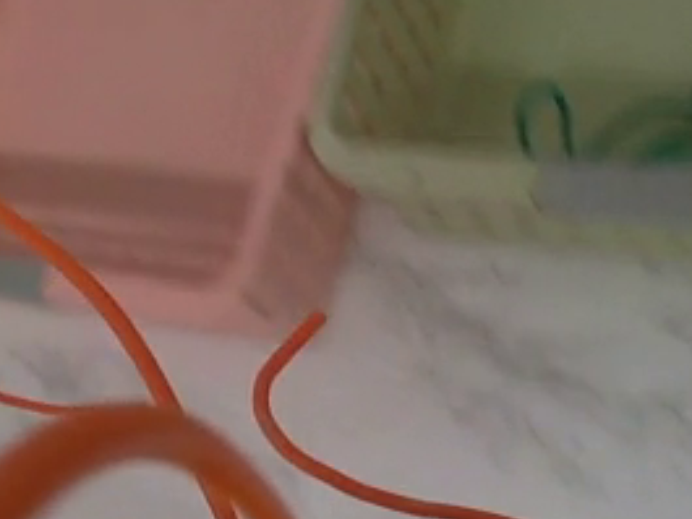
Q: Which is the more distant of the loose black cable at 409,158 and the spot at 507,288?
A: I can't answer that: there isn't a loose black cable in the photo.
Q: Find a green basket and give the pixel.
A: 690,204
